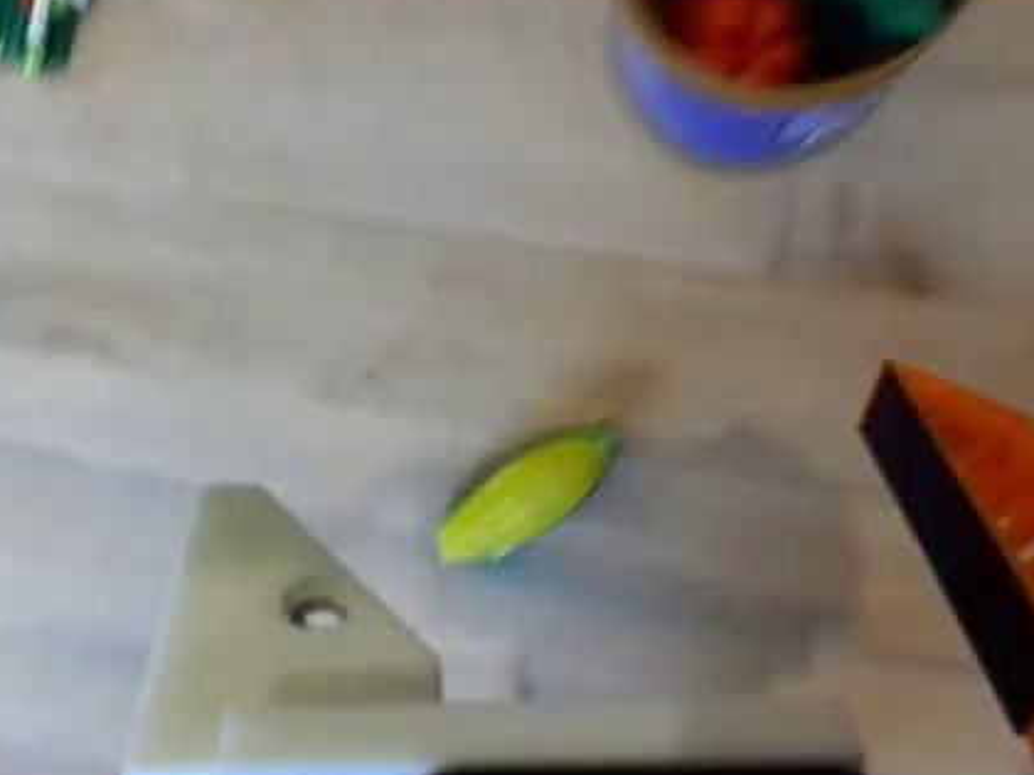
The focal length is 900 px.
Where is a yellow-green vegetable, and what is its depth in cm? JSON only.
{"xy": [540, 485], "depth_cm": 40.2}
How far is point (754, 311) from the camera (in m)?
0.427
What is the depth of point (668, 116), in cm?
40.8
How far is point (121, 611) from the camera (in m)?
0.444
